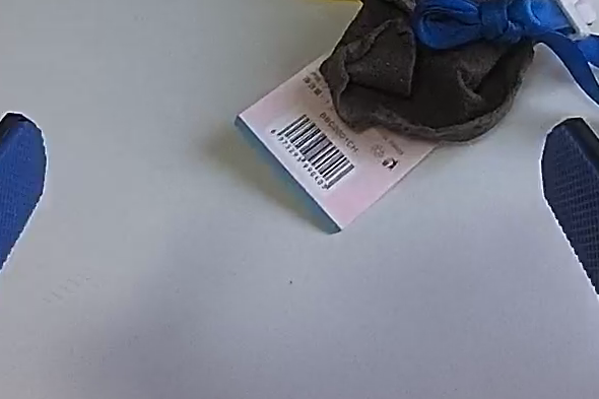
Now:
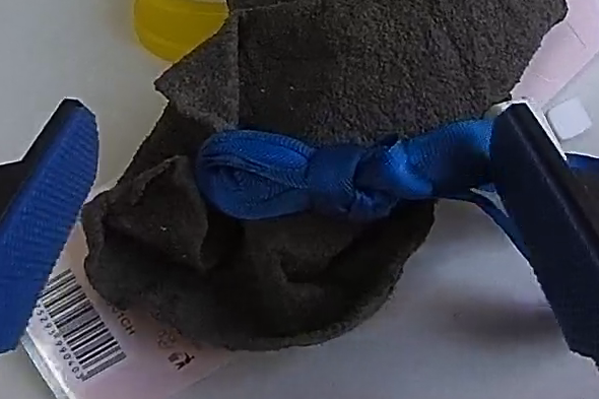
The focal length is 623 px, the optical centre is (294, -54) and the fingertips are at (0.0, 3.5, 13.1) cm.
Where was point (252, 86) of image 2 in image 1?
out of view
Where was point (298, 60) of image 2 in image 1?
out of view
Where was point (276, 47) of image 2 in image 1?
out of view
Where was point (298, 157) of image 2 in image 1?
[471, 6]
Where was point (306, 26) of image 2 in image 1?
out of view
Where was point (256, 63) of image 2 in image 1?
out of view
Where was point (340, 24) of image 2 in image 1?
out of view
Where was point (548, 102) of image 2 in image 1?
[575, 3]
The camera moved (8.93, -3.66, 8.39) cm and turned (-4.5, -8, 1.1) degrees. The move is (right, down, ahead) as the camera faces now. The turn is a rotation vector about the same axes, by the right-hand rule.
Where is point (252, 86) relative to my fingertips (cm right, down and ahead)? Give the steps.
Match in image 1: out of view, so can't triangulate
Estimated depth ≈ 13.6 cm
Right of the camera = (x - centre x) * depth / focal length = (252 - 294) * 13.6 / 623 = -0.9 cm
Down from the camera = (y - centre y) * depth / focal length = (86 - (-54)) * 13.6 / 623 = 3.1 cm
Offset = (right, down, depth) - fingertips = (-0.9, 3.1, 13.6) - (0.0, 3.5, 13.1) = (-0.9, -0.4, 0.5) cm
If I closed now, would that point be between the fingertips? maybe
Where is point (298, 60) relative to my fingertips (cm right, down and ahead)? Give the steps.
Match in image 1: out of view, so can't triangulate
Estimated depth ≈ 13.7 cm
Right of the camera = (x - centre x) * depth / focal length = (298 - 294) * 13.7 / 623 = 0.1 cm
Down from the camera = (y - centre y) * depth / focal length = (60 - (-54)) * 13.7 / 623 = 2.5 cm
Offset = (right, down, depth) - fingertips = (0.1, 2.5, 13.7) - (0.0, 3.5, 13.1) = (0.1, -1.0, 0.6) cm
If I closed now, would that point be between the fingertips? maybe
